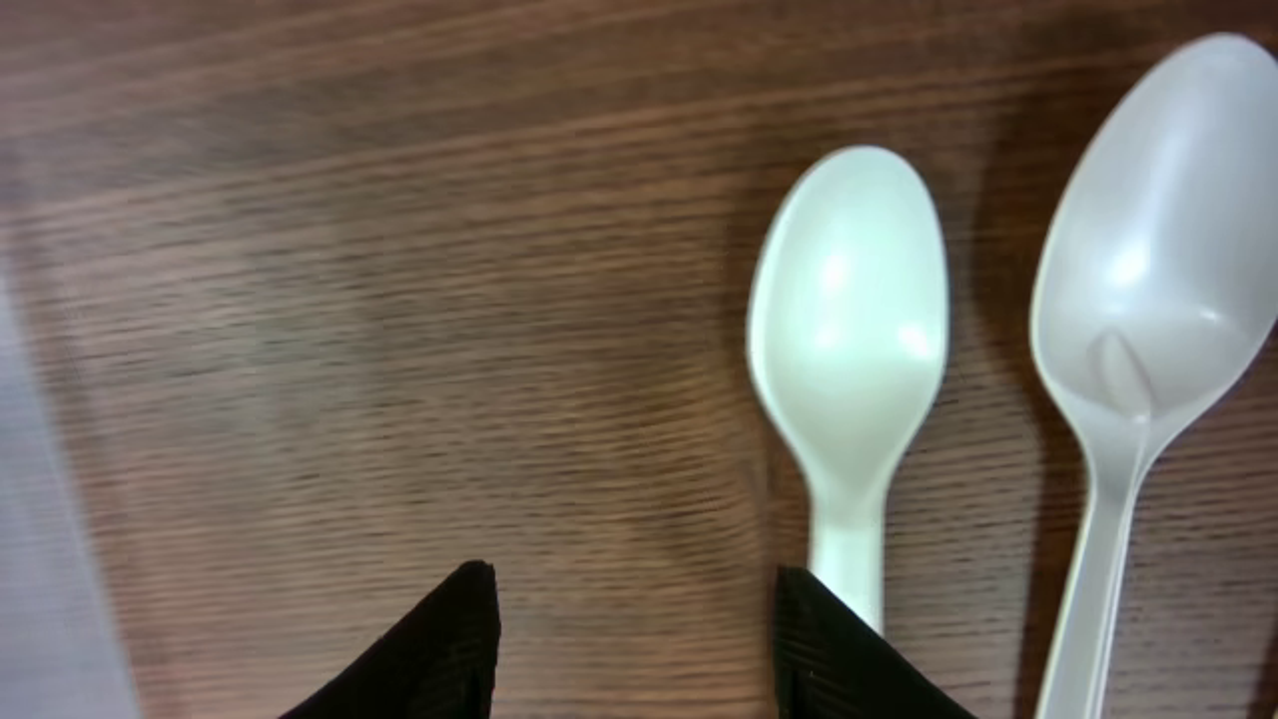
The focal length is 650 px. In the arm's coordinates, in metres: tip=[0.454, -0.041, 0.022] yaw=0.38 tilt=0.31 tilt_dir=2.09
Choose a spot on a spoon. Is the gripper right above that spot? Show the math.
Spoon: pixel (849, 300)
Going straight down, the gripper lands at: (640, 516)
Offset right in the picture ≈ 0.035 m
Offset up in the picture ≈ 0.042 m
Picture right, in the arm's axes = (cos(yaw), sin(yaw)) = (cos(0.38), sin(0.38)) = (0.929, 0.371)
Picture up, in the arm's axes = (-sin(yaw), cos(yaw)) = (-0.371, 0.929)
Move = offset right * picture right + offset up * picture up = 0.035 * (0.929, 0.371) + 0.042 * (-0.371, 0.929) = (0.017, 0.052) m
New position = tip + move = (0.454, -0.041) + (0.017, 0.052) = (0.471, 0.011) m
Distance to move = sqrt(0.017^2 + 0.052^2) = 0.055 m
Lined up (within 0.02 m)? 0.055 >= 0.02, so no
